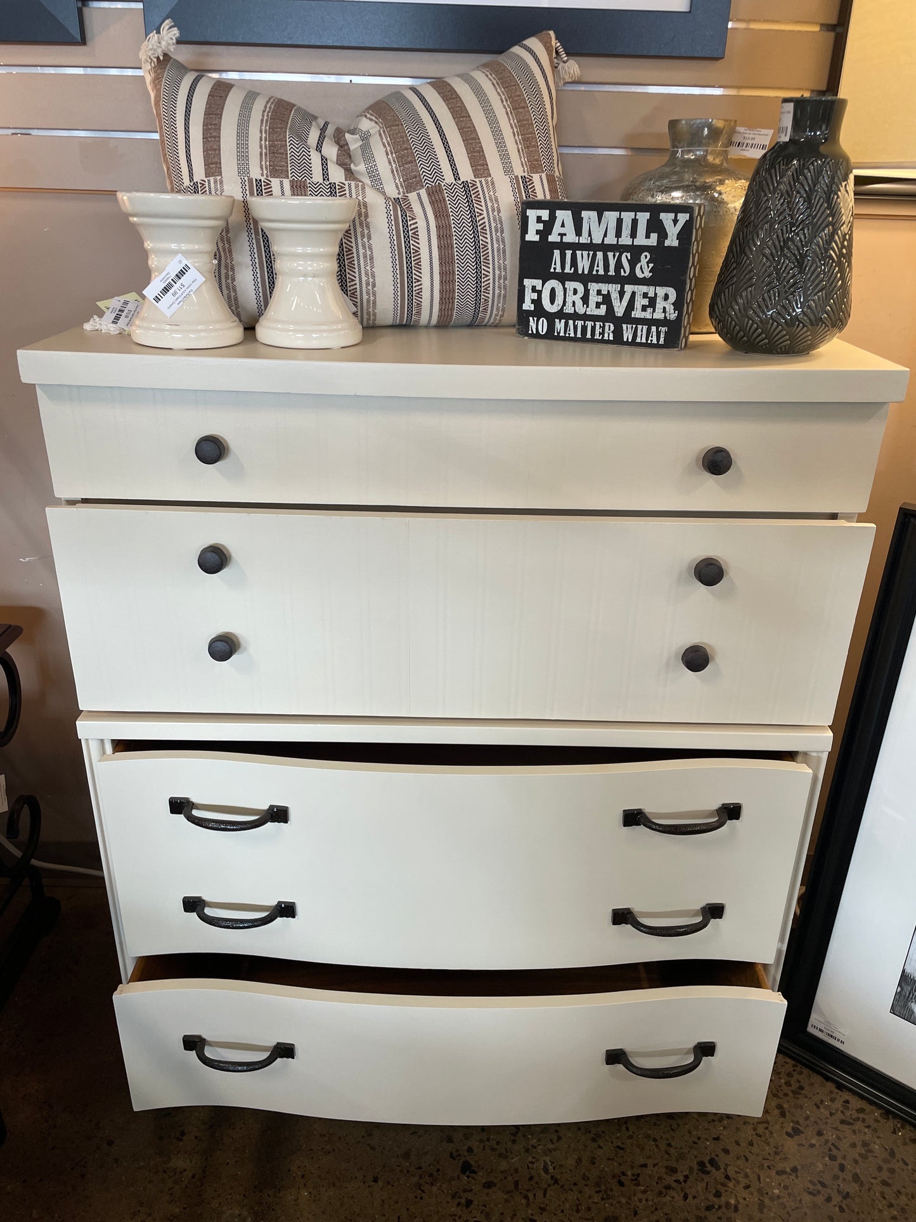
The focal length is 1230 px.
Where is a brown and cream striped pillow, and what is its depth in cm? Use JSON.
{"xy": [393, 174], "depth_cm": 154.6}
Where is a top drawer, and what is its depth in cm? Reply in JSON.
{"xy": [459, 449], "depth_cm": 136.2}
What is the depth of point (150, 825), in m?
1.491
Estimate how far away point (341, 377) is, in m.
1.316
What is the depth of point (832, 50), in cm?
166.6
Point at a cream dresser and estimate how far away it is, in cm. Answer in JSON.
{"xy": [453, 709], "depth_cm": 147.8}
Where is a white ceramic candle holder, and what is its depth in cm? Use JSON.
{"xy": [198, 248], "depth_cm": 136.6}
